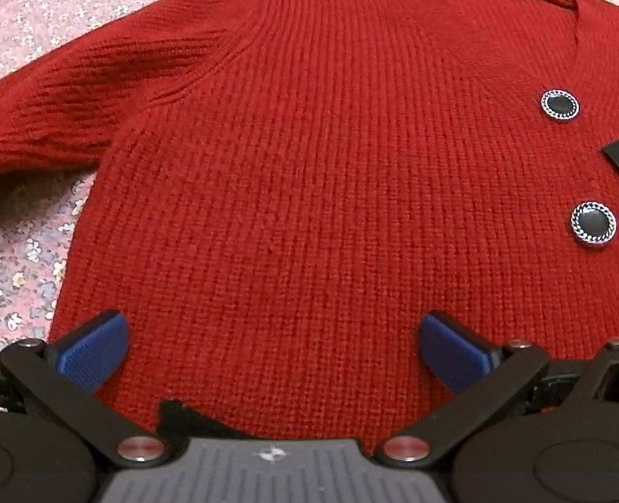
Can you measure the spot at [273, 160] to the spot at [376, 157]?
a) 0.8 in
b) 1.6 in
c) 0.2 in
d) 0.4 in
b
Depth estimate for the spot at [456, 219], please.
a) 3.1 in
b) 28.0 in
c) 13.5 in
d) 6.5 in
d
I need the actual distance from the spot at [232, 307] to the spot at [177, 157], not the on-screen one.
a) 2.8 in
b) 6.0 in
a
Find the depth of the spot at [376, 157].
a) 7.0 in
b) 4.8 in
a
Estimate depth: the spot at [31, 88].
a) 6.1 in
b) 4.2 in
a
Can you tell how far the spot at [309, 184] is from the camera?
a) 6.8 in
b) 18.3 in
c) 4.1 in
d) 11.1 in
a
